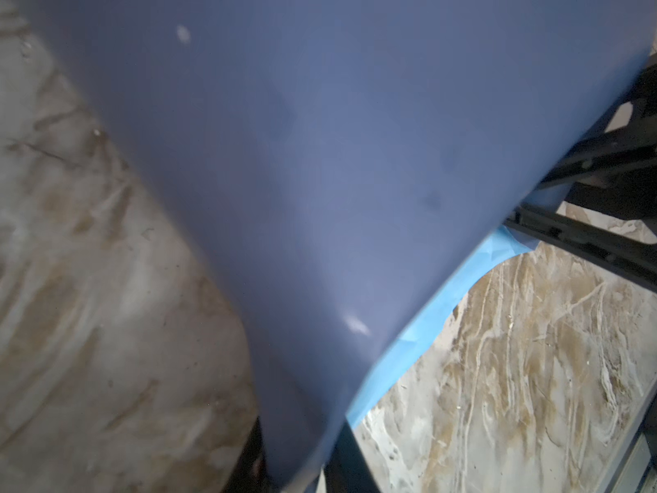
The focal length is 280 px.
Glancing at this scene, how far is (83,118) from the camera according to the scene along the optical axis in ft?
0.277

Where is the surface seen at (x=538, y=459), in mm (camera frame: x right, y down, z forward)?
(129, 123, 177)

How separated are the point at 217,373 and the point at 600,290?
0.292 metres

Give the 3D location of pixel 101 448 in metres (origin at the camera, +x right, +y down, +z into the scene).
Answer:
(-0.070, 0.058, 0.075)

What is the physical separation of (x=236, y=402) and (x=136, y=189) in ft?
0.257

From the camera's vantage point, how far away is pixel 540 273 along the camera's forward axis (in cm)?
20.0

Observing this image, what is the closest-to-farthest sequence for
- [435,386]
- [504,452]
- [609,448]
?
[435,386], [504,452], [609,448]

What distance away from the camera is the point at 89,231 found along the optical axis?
81mm

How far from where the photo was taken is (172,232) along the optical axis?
93 mm

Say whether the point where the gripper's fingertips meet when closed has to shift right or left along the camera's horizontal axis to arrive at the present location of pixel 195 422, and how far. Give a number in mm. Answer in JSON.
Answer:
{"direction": "left", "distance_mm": 36}

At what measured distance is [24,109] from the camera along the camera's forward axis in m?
0.077

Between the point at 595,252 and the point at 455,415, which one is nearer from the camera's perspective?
the point at 595,252

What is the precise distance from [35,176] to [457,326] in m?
0.187

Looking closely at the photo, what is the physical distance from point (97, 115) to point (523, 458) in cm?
26.4

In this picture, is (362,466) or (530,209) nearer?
(362,466)

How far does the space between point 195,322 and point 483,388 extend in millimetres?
158

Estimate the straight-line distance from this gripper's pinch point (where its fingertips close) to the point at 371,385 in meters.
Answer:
0.040

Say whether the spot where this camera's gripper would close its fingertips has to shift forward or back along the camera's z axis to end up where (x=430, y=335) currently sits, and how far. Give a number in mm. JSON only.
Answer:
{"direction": "forward", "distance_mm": 51}

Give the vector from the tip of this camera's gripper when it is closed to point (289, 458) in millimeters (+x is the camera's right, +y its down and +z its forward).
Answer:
(-1, -3, -21)

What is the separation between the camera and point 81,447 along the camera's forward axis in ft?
0.239

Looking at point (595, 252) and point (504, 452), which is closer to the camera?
point (595, 252)

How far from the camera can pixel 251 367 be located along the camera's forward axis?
0.100 m

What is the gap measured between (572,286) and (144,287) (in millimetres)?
274

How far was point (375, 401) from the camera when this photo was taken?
122 mm

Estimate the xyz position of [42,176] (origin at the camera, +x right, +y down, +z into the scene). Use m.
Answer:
(-0.088, -0.020, 0.077)

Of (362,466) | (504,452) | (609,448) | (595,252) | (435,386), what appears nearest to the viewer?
(362,466)

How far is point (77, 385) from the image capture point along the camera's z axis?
2.92 inches
